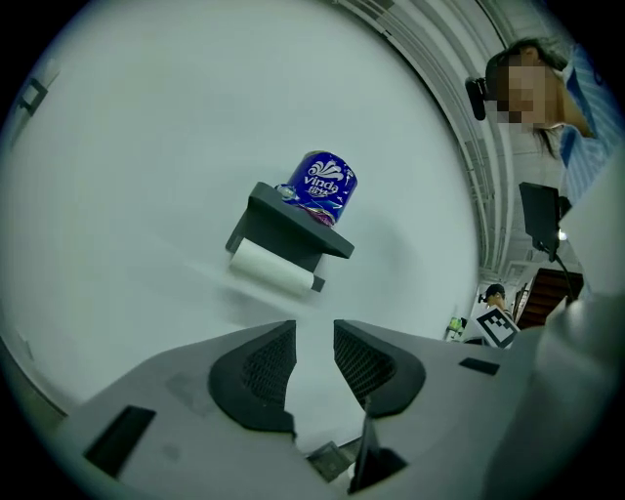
How far away does pixel (451,263) sit from the point where this was shot? 0.762m.
Compute the depth of pixel (324,210) in camera coordinates. 0.191m.
I need to know which is nearer the camera, pixel (275,162) or pixel (203,203). Pixel (203,203).
In this image, is pixel (404,209) over 0.3m away from the camera? Return a boolean. True
Give the 3D distance separating pixel (451,263) and pixel (450,233). 0.203m.
Depth estimate for pixel (450,233), please. 0.715m.
Say the depth of pixel (312,280). 0.193m.
If you stretched a string from pixel (404,209) straight to pixel (312,280), how long would it be? 0.428m.
